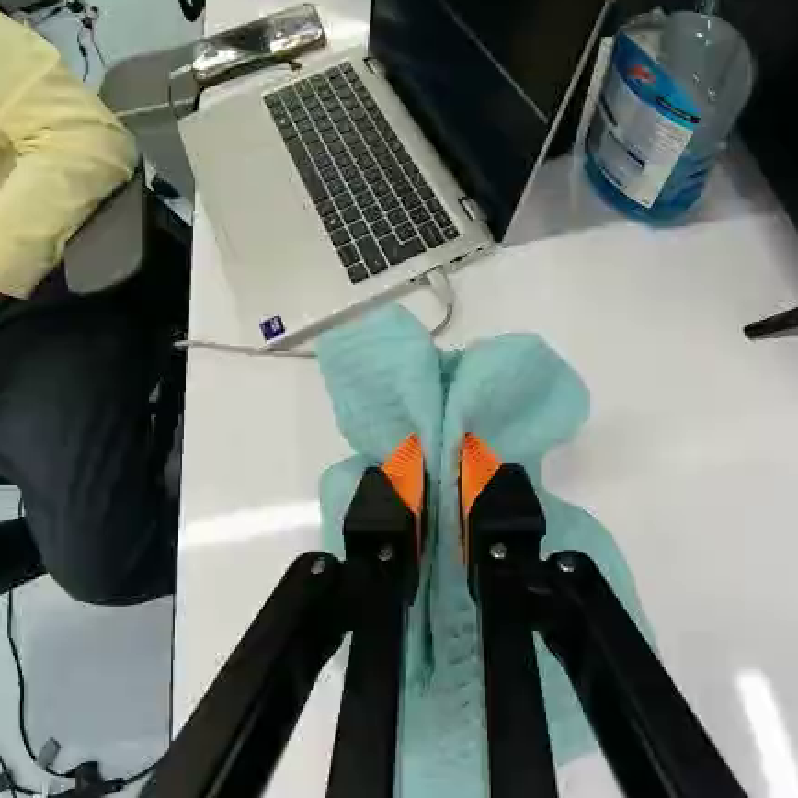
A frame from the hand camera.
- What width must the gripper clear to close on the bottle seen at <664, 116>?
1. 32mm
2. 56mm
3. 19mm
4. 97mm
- 4. 97mm
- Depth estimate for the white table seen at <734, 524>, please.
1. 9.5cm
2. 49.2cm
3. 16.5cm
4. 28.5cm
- 4. 28.5cm
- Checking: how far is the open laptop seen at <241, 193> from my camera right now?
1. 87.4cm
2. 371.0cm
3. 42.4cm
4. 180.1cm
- 3. 42.4cm
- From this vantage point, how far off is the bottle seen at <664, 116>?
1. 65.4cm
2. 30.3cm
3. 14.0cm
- 2. 30.3cm
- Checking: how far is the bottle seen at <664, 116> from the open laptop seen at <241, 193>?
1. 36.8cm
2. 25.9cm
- 1. 36.8cm
